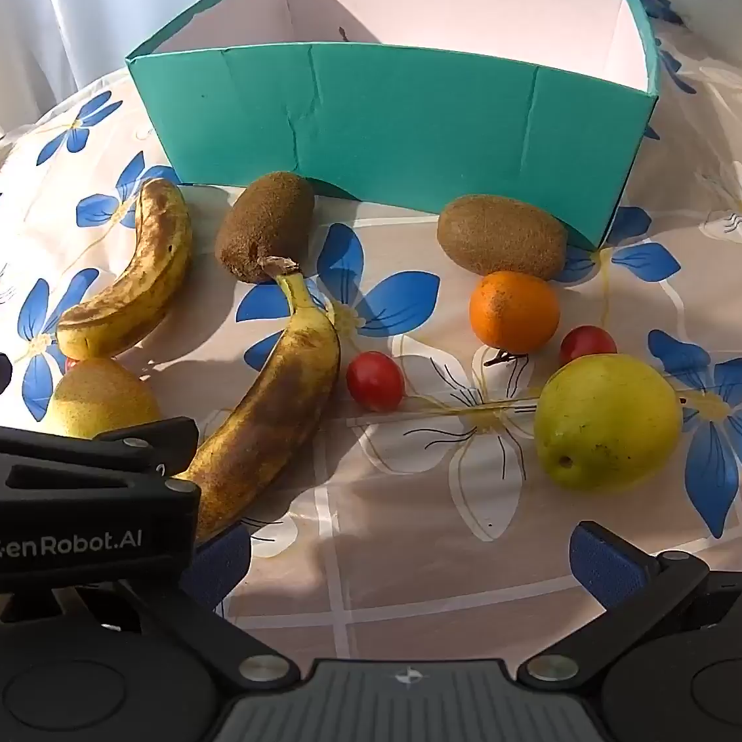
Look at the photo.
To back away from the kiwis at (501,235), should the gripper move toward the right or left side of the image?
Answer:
left
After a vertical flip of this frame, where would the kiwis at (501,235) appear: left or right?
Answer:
right
